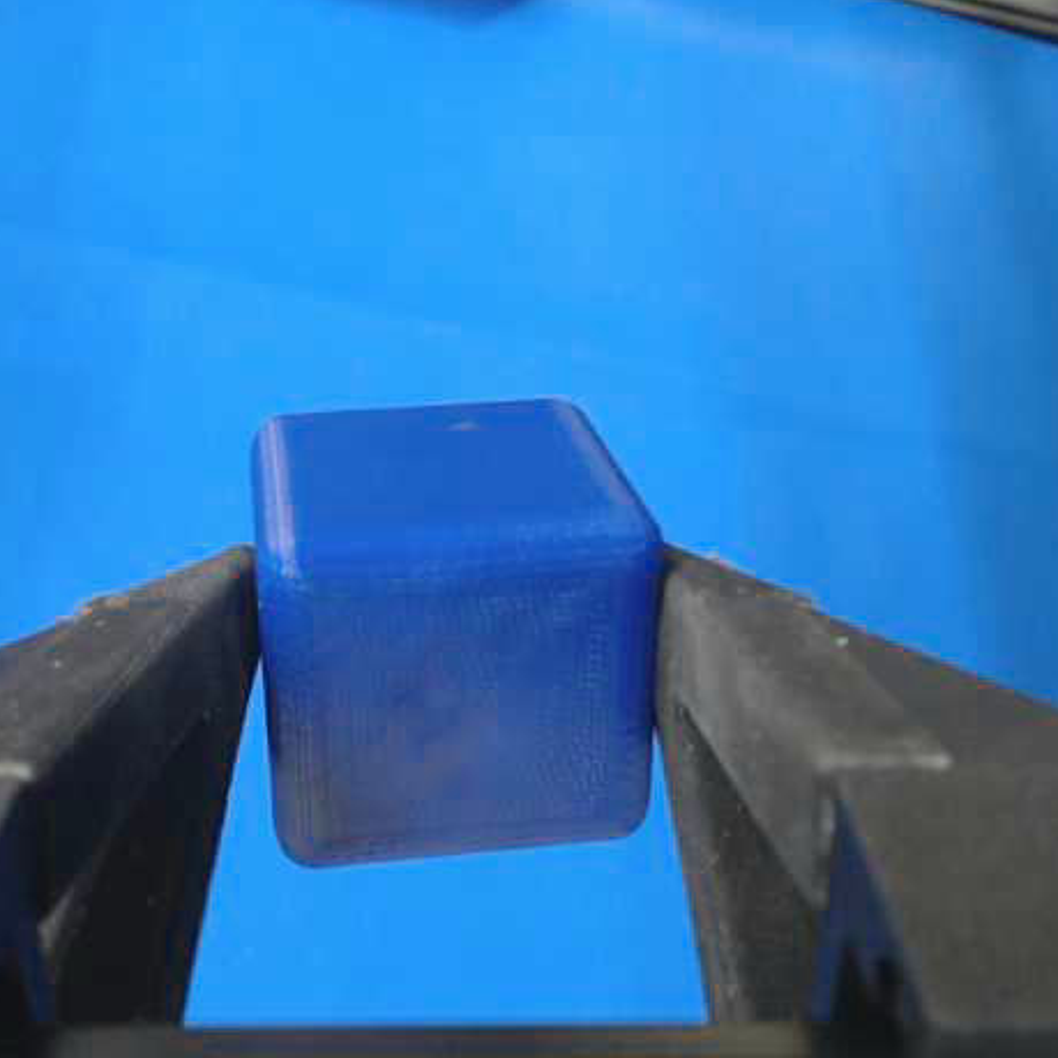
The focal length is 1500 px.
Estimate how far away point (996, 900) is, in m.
0.069
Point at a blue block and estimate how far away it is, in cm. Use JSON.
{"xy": [452, 623], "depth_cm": 13.7}
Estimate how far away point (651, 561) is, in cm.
13.7
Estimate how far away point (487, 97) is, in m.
0.608
